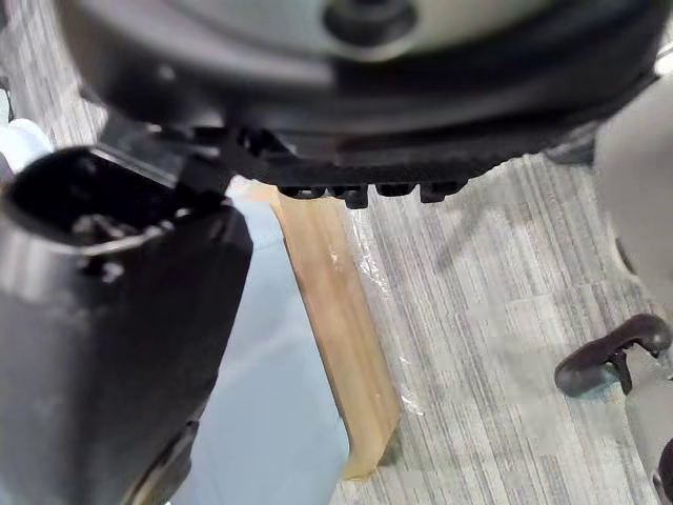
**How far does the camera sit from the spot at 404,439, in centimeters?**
75.1 cm

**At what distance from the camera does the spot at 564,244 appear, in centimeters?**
54.1 cm

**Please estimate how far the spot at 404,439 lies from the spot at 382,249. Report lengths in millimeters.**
452 mm

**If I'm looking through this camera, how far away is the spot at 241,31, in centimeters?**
3.8 cm

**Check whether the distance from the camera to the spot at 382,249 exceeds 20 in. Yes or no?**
yes

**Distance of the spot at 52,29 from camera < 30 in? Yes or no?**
no

